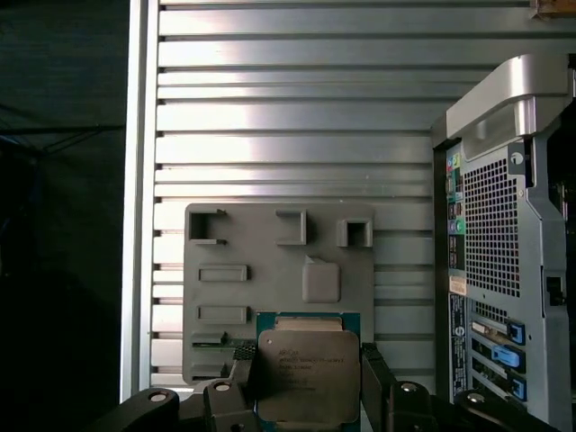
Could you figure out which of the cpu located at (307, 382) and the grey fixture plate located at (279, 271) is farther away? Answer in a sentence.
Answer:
My answer is the grey fixture plate.
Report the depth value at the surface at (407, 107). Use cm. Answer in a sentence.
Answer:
I'd estimate 42.5 cm.
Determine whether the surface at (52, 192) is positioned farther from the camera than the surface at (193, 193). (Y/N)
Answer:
Y
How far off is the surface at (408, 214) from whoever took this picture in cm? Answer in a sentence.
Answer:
I'd say 41.8 cm.
